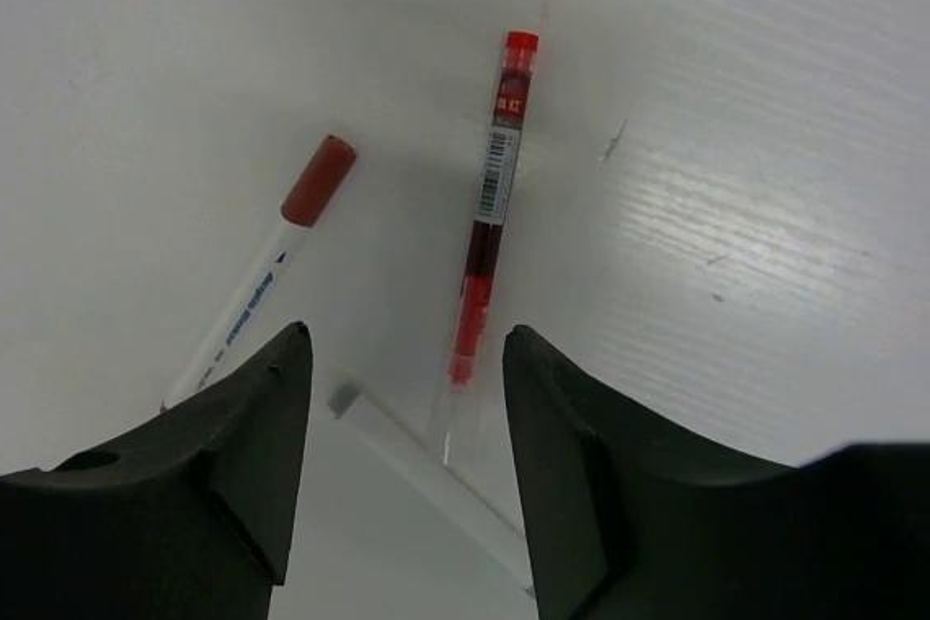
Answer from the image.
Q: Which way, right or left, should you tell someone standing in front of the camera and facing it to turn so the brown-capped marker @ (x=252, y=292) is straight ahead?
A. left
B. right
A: B
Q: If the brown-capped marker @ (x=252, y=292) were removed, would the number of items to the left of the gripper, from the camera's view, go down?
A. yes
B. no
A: A
